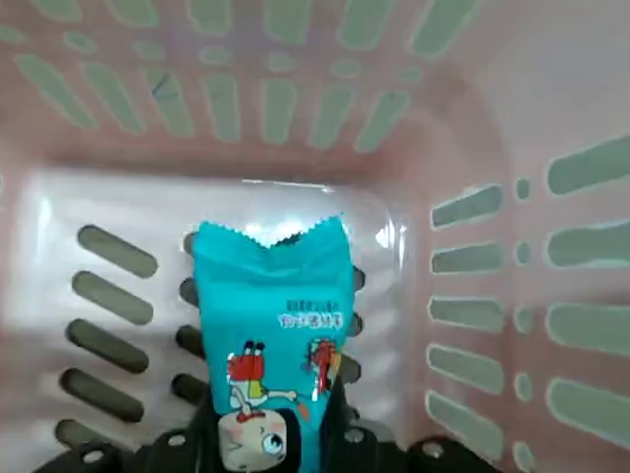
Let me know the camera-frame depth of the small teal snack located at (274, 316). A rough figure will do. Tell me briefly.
Depth: 133 mm.
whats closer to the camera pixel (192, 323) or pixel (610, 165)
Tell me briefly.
That's pixel (610, 165).
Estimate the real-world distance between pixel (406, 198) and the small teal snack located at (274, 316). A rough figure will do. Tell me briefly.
It's about 78 mm.
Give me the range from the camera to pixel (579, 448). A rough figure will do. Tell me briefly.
About 95 mm.
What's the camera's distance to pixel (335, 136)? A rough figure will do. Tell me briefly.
159 mm.
